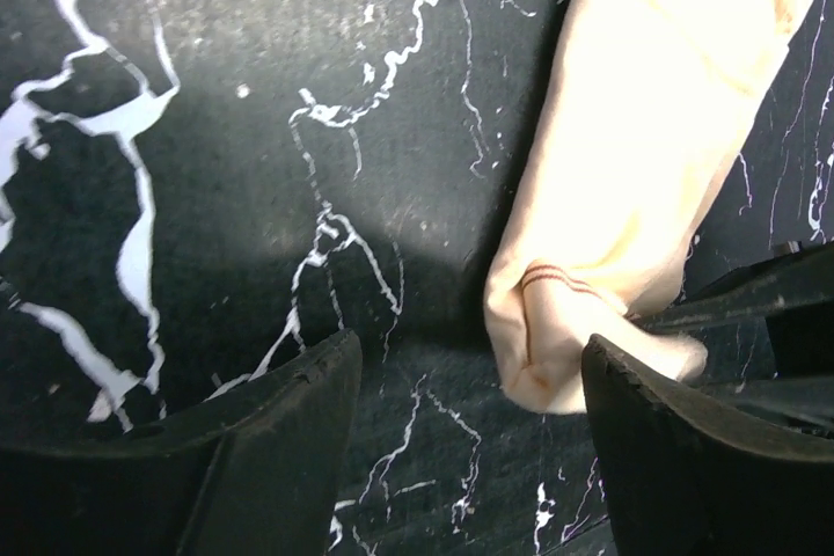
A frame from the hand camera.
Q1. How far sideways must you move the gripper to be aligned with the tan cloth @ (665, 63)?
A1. Right by 0.069m.

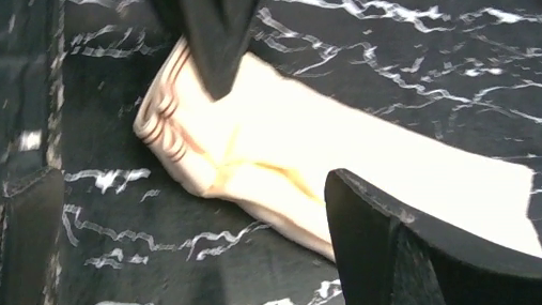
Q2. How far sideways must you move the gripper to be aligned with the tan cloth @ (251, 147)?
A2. Right by 0.027m.

